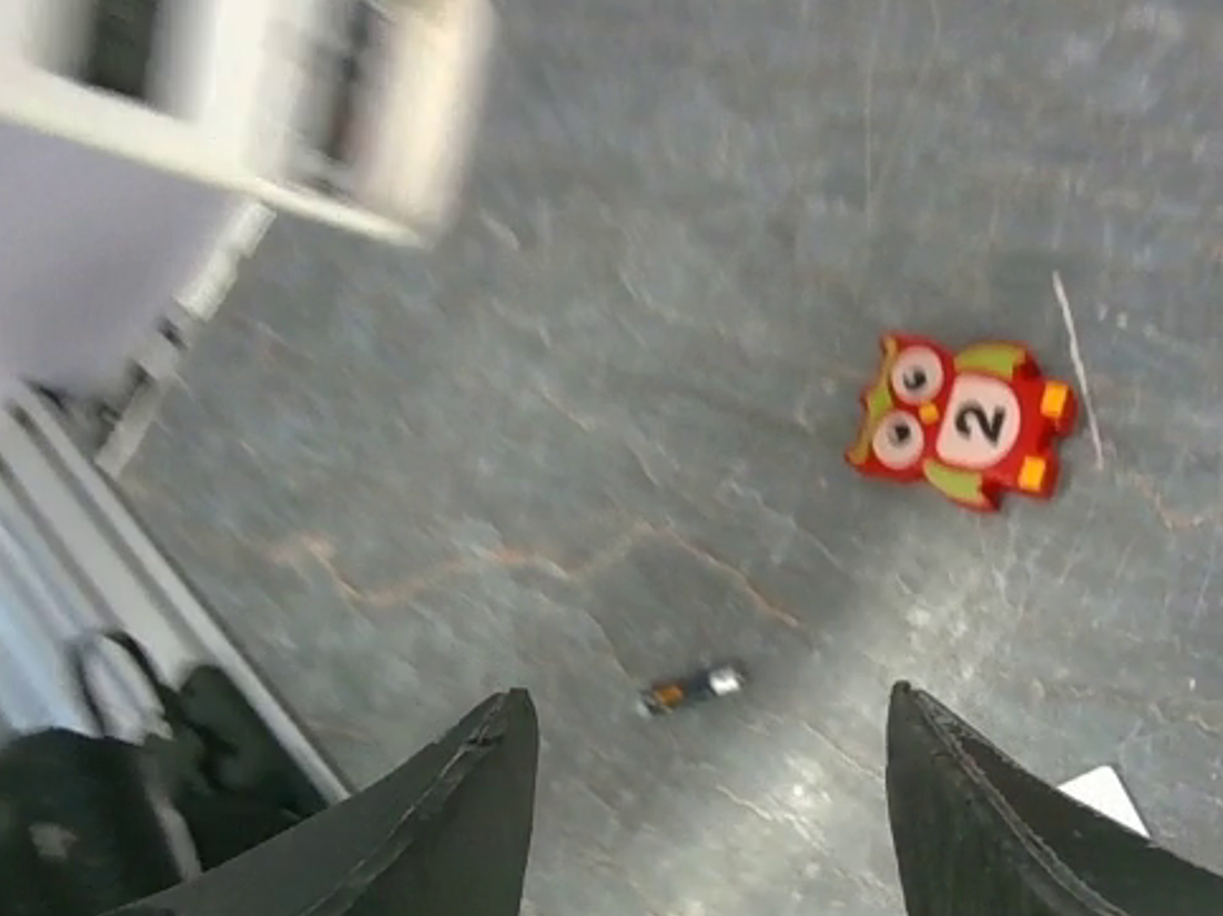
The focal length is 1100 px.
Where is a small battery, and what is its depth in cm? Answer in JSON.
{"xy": [711, 683], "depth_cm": 40.5}
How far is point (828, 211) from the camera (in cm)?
41.5
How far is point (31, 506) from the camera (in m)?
0.583
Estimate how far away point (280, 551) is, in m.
0.508
